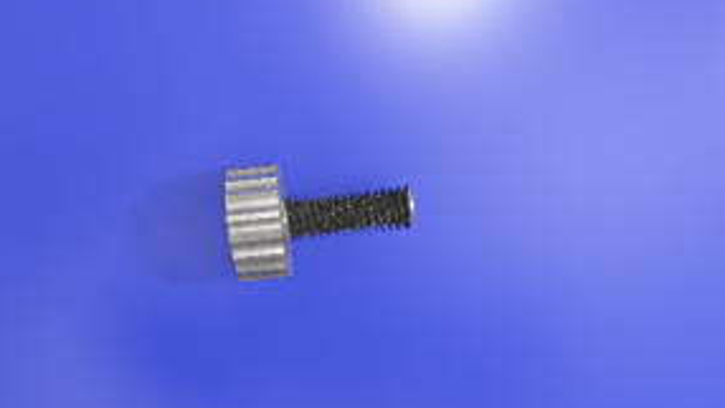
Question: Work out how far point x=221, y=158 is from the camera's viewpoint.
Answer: In this image, the depth of point x=221, y=158 is roughly 0.134 meters.

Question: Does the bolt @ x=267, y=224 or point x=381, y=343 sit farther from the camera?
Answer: Looking at the bolt @ x=267, y=224 and point x=381, y=343, the one further back is point x=381, y=343.

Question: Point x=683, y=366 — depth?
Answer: The distance from the camera to point x=683, y=366 is 0.140 meters.

